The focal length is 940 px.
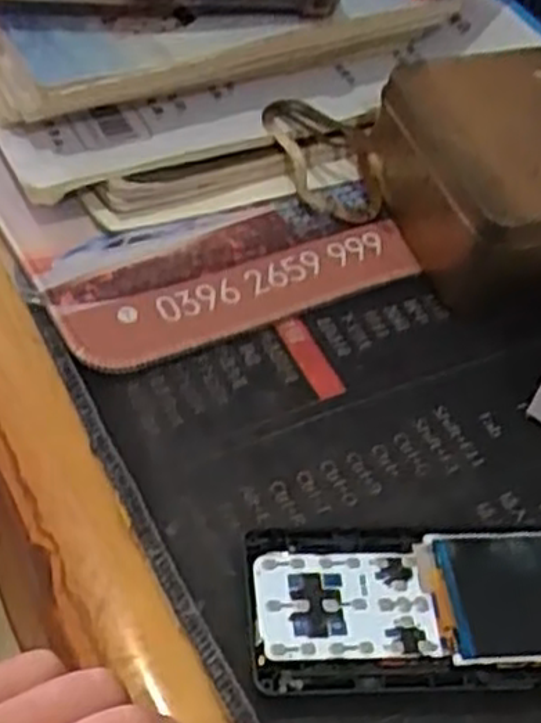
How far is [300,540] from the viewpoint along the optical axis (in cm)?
29.3

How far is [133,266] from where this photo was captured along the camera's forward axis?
367 mm

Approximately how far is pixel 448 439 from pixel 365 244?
0.098m

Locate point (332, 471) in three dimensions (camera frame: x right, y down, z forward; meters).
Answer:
(0.022, 0.039, 0.327)

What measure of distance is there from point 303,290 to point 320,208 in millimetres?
49

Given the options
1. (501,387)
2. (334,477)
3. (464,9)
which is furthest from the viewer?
(464,9)

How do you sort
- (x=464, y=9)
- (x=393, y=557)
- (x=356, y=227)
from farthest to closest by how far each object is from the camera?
(x=464, y=9) > (x=356, y=227) > (x=393, y=557)

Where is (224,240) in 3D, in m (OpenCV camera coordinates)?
(-0.019, -0.048, 0.385)

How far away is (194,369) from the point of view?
0.345 m

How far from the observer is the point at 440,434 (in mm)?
344

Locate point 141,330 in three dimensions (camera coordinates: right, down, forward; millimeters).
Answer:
(-48, -11, 348)

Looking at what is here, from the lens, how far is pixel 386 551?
0.293 m

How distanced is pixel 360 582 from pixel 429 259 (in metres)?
0.166

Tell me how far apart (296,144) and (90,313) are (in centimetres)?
12.5

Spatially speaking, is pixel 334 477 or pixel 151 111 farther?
pixel 151 111

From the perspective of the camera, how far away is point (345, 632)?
27.3 cm

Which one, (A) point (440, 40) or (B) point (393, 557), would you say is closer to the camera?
(B) point (393, 557)

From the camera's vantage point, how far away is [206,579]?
0.949 ft

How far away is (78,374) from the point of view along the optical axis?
33.6 centimetres

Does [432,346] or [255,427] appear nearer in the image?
[255,427]

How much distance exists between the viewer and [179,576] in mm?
290

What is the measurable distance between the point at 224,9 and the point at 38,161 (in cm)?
10.1

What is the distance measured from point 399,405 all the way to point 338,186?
0.115 m
